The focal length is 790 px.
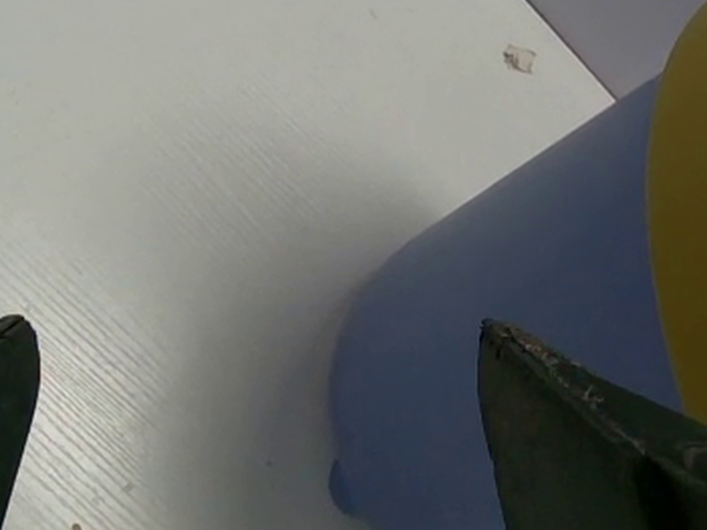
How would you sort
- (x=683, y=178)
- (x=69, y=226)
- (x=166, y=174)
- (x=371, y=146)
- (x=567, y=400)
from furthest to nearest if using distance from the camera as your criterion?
(x=371, y=146), (x=166, y=174), (x=69, y=226), (x=683, y=178), (x=567, y=400)

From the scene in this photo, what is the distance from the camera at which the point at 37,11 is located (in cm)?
41.6

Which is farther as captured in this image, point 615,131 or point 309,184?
point 309,184

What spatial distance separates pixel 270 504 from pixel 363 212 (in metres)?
0.180

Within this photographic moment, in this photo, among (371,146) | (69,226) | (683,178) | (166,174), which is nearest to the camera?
(683,178)

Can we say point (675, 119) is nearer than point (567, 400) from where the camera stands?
No

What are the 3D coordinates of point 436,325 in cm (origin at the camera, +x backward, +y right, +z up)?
(-32.9, 3.3, -2.5)

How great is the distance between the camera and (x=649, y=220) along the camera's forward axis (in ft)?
0.663

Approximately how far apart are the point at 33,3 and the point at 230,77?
0.387 ft

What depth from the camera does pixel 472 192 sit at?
53.3 centimetres

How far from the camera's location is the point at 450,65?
555mm

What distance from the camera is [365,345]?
1.299 feet

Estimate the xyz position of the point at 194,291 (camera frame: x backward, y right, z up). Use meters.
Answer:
(-0.416, -0.085, -0.014)

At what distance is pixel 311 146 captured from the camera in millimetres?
479

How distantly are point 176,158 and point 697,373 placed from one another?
312 mm

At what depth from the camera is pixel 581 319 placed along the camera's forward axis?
0.794ft

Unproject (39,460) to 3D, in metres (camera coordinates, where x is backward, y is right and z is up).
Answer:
(-0.356, -0.146, -0.091)

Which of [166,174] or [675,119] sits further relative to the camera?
[166,174]

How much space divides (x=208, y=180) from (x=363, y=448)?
169mm

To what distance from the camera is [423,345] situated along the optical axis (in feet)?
1.098

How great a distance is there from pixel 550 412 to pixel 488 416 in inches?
1.38

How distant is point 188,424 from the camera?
0.396m

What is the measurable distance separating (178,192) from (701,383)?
0.304m
